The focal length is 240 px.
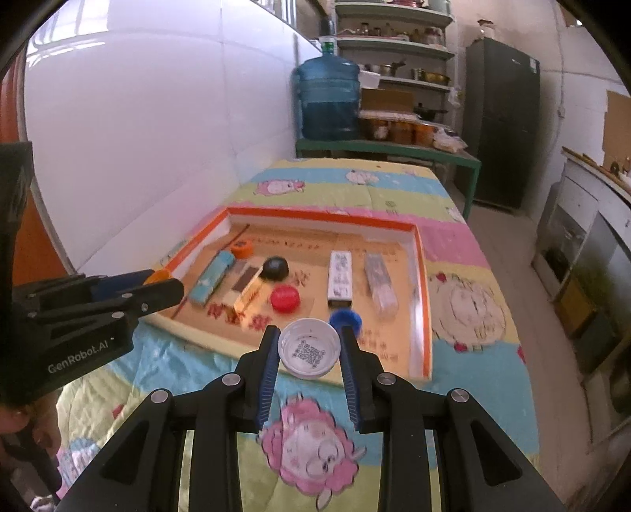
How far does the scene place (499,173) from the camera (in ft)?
4.694

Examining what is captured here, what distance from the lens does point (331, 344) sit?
11.7cm

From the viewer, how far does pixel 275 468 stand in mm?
130

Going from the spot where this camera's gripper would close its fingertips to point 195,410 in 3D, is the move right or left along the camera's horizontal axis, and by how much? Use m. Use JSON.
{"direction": "left", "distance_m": 0.037}

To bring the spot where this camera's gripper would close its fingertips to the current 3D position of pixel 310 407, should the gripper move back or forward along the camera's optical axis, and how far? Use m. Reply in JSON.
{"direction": "forward", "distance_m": 0.039}

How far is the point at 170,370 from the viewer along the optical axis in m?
0.190

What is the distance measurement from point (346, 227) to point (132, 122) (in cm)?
36.1

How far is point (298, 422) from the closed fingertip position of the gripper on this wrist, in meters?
0.086

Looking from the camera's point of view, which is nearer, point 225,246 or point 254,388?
point 254,388

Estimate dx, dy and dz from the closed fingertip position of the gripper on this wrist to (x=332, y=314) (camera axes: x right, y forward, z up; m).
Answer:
(0.018, 0.094, -0.006)

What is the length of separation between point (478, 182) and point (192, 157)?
2023mm

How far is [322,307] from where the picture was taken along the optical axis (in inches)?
9.68

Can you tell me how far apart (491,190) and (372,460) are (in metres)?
2.180

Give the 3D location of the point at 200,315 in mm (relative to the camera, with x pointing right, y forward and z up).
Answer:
(-120, 244, -50)

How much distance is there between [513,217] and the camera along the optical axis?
151.5 cm

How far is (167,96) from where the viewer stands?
273 millimetres

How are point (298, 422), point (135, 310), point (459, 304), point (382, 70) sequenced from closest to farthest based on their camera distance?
point (135, 310), point (298, 422), point (459, 304), point (382, 70)

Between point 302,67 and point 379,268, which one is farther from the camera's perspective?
point 302,67

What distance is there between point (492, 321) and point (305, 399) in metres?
0.217

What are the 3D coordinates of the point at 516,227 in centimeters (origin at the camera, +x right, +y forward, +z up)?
(159.7, 138.3, 32.6)

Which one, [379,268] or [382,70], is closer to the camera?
[379,268]

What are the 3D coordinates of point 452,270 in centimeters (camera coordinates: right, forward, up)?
(18.8, 28.5, -0.1)

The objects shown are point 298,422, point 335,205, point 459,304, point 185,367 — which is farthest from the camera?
point 335,205

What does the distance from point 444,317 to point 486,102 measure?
6.394 ft

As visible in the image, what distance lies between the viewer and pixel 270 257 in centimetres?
28.7

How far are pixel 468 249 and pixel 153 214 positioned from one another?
494 millimetres

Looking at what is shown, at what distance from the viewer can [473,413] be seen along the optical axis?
5.1 centimetres
